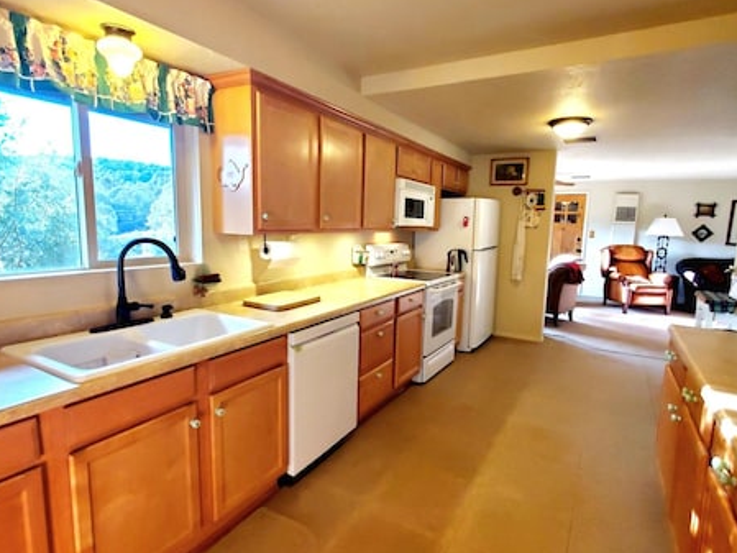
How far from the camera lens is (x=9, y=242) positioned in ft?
5.23

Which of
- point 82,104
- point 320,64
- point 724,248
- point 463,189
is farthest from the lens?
point 724,248

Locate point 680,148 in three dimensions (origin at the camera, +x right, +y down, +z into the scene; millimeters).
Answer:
(3372, -1388, 4411)

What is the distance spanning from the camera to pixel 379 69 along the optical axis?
2770 mm

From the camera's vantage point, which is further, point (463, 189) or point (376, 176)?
point (463, 189)

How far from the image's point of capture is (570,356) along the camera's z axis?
4246mm

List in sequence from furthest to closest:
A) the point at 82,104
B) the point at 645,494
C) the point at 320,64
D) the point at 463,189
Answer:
the point at 463,189
the point at 320,64
the point at 645,494
the point at 82,104

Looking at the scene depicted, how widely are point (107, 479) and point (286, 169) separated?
1.60m

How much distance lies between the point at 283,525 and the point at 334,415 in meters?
0.62

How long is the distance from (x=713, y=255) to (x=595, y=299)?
6.46 feet

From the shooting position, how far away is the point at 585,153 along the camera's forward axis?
484cm

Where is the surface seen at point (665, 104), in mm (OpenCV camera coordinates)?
(2036, -1183, 2792)

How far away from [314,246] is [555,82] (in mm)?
1880

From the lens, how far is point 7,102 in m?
1.56

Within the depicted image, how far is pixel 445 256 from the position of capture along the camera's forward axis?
165 inches

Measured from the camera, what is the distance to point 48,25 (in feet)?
5.01

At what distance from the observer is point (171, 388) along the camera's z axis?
57.8 inches

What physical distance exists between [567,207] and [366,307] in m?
6.81

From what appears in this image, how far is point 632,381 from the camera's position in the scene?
360 cm

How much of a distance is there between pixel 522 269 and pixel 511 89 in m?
2.59

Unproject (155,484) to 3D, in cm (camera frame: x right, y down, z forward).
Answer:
(-74, 72, 145)

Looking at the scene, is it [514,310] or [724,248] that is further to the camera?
[724,248]

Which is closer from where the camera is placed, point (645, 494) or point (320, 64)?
point (645, 494)
